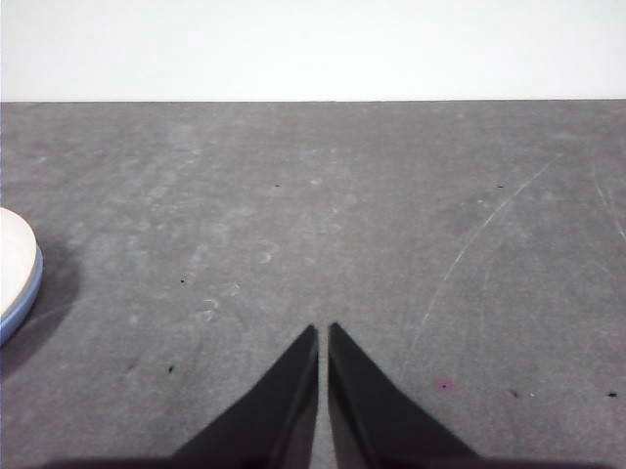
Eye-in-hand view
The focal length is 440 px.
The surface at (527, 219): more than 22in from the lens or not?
No.
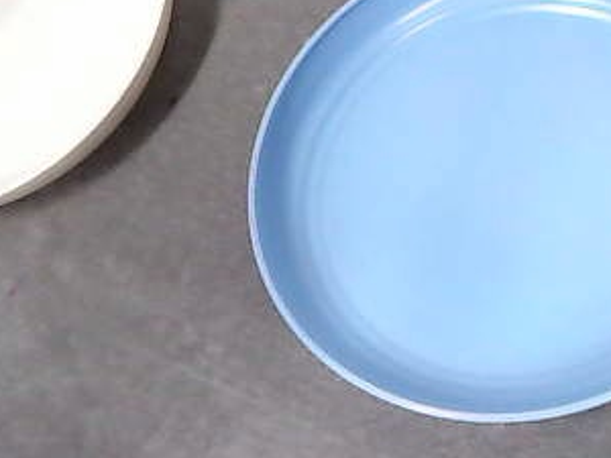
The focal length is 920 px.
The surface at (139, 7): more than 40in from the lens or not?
No.
